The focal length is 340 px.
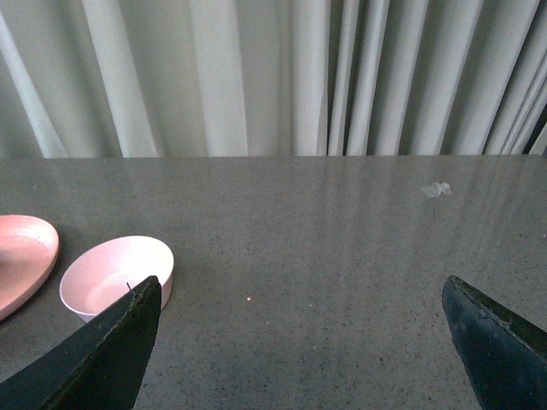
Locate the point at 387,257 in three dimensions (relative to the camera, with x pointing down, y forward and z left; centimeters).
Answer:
(6.4, 44.6, -14.9)

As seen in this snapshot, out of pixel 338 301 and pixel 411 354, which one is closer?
pixel 411 354

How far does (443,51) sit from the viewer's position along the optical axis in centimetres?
58.9

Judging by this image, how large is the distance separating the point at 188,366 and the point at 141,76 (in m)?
0.52

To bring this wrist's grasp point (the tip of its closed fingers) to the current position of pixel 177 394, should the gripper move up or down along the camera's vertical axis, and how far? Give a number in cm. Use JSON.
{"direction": "down", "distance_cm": 14.2}

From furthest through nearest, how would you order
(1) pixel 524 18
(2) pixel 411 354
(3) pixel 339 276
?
(1) pixel 524 18 → (3) pixel 339 276 → (2) pixel 411 354

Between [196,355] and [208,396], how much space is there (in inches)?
1.72

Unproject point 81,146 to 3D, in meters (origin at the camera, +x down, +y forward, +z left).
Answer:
(-0.130, 0.702, 0.399)

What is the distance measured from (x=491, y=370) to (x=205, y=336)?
30.8 cm

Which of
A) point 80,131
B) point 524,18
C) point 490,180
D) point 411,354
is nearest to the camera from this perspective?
point 411,354

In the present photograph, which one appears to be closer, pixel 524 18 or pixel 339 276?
pixel 339 276

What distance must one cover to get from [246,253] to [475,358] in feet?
1.25

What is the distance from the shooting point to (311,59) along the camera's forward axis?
0.59 meters

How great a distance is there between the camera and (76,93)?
2.136ft

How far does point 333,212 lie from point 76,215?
406mm

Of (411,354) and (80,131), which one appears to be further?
(80,131)

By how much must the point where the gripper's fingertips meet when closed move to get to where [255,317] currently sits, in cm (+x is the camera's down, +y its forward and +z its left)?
(9.5, 26.8, 2.8)

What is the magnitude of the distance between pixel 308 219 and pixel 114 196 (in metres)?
0.33

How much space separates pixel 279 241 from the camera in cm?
47.6

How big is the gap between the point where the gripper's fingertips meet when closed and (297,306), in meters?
0.29

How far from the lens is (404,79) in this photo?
0.61 metres

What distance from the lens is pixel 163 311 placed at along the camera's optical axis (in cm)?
37.4

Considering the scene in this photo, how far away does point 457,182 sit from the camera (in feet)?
2.03

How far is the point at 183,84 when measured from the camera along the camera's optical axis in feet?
2.12

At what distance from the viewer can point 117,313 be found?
80 mm

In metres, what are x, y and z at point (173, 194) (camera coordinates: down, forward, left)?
(-0.026, 0.586, 0.173)

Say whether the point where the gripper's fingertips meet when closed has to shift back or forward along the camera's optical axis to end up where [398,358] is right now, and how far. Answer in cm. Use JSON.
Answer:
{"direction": "forward", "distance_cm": 22.6}
